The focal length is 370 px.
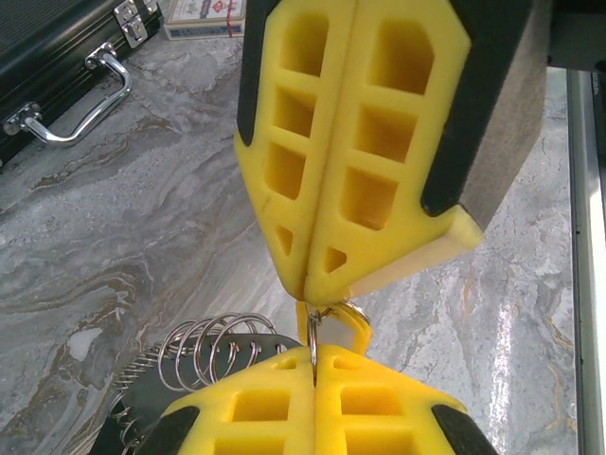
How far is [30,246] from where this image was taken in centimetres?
27.5

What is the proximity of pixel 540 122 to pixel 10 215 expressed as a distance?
1.168 feet

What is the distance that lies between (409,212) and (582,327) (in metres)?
0.235

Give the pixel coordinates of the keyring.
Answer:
(312, 334)

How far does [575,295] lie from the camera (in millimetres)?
238

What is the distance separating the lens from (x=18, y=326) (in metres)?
0.243

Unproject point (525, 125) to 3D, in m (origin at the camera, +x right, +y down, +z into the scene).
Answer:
(0.041, -0.019, 0.069)

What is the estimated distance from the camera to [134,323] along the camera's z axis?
0.790ft

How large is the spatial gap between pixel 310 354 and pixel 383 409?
0.066 feet

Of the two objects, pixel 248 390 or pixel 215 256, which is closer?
pixel 248 390

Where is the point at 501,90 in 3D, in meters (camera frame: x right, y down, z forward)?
(0.026, -0.019, 0.050)

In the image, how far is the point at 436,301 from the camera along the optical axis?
0.239 meters

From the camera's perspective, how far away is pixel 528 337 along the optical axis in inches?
8.85

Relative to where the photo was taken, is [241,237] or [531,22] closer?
[531,22]

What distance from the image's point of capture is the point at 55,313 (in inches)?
9.71

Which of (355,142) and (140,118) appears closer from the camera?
(355,142)

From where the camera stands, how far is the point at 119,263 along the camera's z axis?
0.868ft

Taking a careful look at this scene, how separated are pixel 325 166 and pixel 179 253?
22.1 cm

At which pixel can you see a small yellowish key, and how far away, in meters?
(359,321), 0.100 meters
